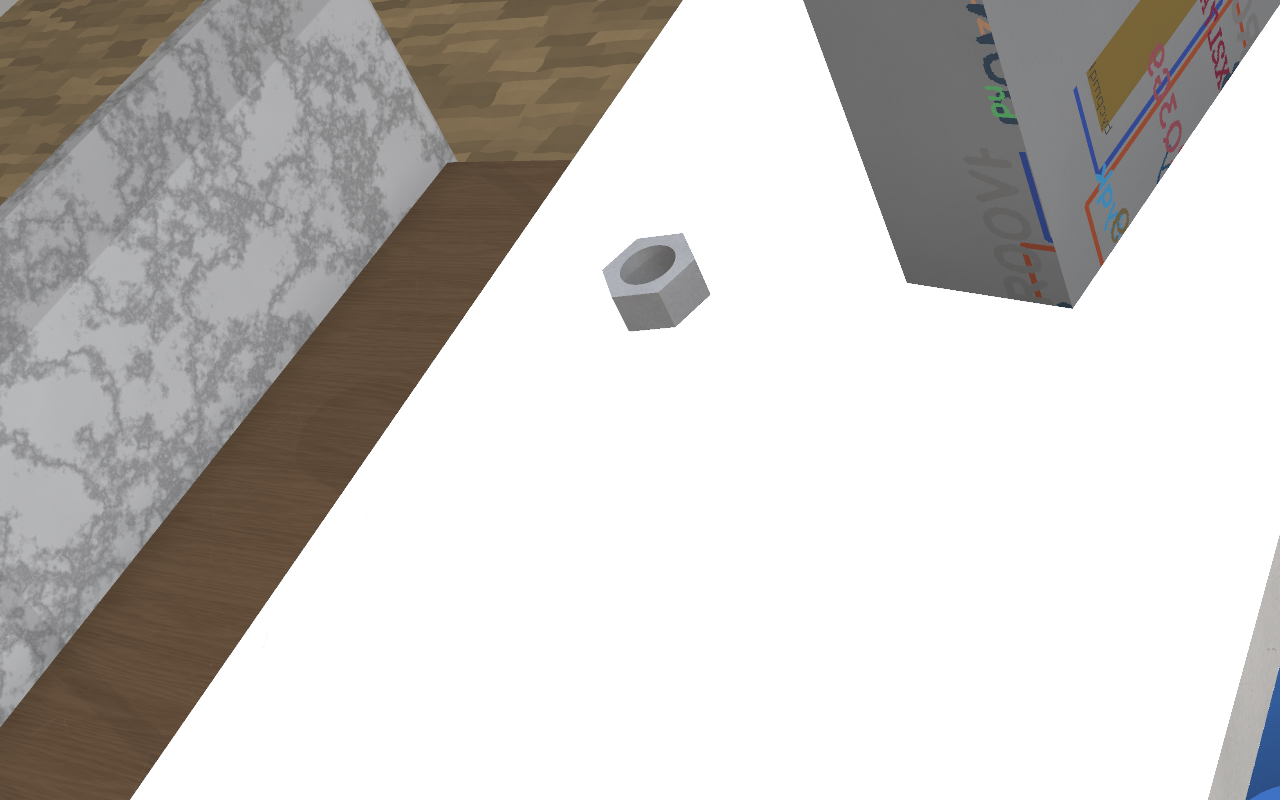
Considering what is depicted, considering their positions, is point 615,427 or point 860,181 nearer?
point 615,427

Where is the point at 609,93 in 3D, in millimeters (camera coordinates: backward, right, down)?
(-3505, -61, -612)

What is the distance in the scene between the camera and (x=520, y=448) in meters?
0.361

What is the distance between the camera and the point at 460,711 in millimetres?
313

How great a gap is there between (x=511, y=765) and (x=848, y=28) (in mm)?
141

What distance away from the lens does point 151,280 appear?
1389mm

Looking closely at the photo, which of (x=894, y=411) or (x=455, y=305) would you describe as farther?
(x=455, y=305)

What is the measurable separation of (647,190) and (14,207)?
987 millimetres

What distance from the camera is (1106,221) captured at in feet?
1.087

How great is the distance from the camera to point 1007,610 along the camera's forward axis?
0.928 ft

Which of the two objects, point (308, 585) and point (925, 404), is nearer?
point (925, 404)

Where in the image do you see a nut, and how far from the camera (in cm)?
[656, 282], 36.8 cm

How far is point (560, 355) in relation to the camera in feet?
1.245

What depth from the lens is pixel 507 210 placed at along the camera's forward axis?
156.3 cm

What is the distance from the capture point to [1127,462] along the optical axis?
0.296m

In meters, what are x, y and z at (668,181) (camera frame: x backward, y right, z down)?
(-0.414, 0.007, -0.052)

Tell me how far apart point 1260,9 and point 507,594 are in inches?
7.77
